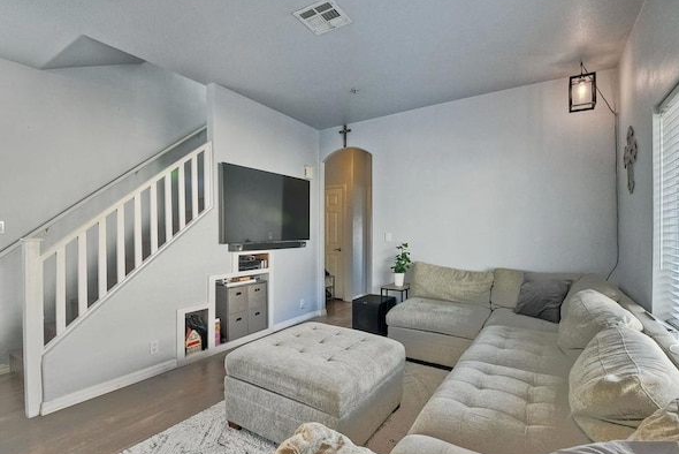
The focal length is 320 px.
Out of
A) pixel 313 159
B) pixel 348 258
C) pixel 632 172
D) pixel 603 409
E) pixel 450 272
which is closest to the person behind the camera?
pixel 603 409

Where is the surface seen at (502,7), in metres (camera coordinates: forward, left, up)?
(2.18, -1.08, 1.45)

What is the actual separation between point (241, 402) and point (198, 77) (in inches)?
116

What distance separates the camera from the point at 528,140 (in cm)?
341

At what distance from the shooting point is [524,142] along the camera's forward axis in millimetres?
3435

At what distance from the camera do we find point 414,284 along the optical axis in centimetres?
368

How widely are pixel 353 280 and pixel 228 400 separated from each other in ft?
12.7

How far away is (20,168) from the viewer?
2.83 meters

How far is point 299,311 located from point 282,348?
8.00 feet

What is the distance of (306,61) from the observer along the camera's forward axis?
288 cm

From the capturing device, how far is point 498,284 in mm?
3267

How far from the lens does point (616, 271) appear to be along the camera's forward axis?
9.82 ft

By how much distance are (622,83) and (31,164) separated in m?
5.32

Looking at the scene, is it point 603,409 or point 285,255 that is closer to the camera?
point 603,409

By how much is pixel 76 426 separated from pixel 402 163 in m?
3.91

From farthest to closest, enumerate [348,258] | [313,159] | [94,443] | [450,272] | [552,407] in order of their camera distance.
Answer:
[348,258], [313,159], [450,272], [94,443], [552,407]

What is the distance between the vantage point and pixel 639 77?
2.30 metres

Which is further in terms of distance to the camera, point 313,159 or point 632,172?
point 313,159

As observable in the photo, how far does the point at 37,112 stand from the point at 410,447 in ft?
13.2

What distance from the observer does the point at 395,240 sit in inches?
164

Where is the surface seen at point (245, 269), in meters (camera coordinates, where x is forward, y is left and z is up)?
(3.66, 1.09, -0.49)

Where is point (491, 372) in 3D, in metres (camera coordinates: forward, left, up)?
(1.73, -0.82, -0.79)

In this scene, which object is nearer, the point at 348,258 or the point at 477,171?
the point at 477,171
